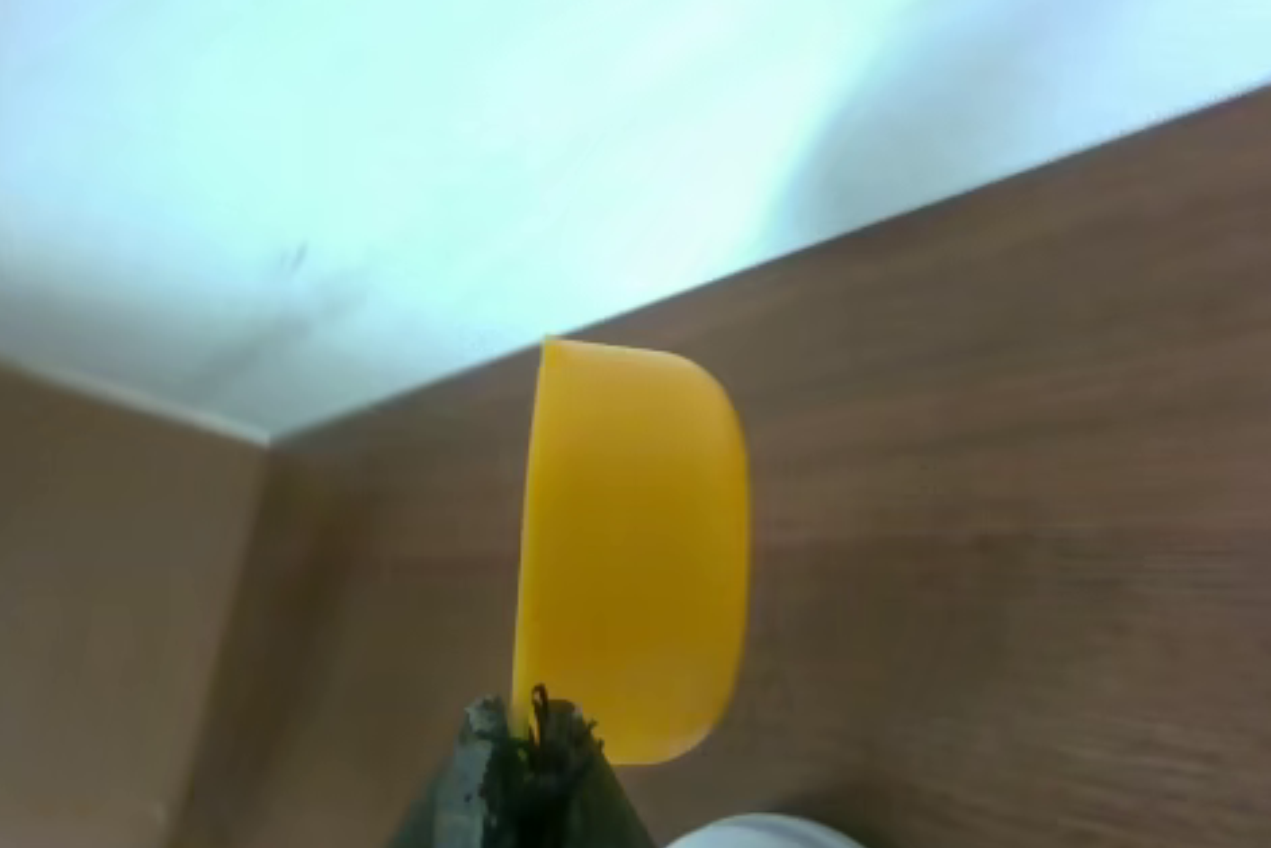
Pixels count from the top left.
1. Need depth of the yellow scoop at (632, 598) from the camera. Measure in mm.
113 millimeters
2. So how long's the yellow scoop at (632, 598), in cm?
6.0 centimeters
